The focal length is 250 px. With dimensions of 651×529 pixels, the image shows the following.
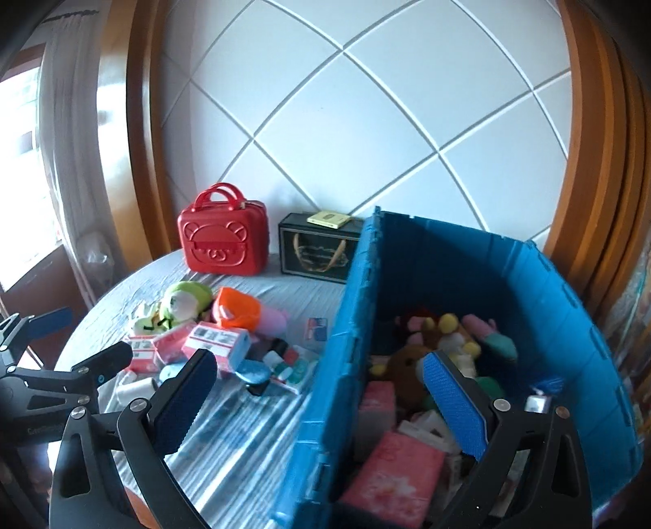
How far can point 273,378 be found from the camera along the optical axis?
0.488 metres

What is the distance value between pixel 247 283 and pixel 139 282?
0.451m

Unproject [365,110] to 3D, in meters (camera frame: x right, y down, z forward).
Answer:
(0.130, -0.488, 0.606)

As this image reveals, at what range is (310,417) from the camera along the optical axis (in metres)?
0.166

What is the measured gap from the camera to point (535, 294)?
15.06 inches

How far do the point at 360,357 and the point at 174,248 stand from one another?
109.6 cm

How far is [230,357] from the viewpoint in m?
0.422

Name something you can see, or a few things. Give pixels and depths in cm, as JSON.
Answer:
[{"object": "black gift box", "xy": [317, 252], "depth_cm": 75.7}, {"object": "blue plastic crate", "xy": [350, 326], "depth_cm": 22.8}, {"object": "red bear-face case", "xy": [224, 240], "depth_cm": 72.8}, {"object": "pink barcode box", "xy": [216, 340], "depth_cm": 45.0}, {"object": "green plush", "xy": [183, 301], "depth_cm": 49.6}]

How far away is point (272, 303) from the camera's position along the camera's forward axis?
0.714 meters

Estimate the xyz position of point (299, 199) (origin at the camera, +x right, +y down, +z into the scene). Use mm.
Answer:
(-73, -267, 824)

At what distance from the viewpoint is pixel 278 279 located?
814 mm

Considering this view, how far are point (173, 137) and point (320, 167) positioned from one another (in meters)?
0.668

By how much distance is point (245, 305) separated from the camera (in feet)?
1.731

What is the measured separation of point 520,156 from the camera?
0.510 metres

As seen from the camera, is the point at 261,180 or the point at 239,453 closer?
the point at 239,453

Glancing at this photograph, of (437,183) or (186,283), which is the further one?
(437,183)

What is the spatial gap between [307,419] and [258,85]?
2.927ft

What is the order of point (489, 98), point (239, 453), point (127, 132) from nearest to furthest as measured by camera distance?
point (239, 453), point (489, 98), point (127, 132)
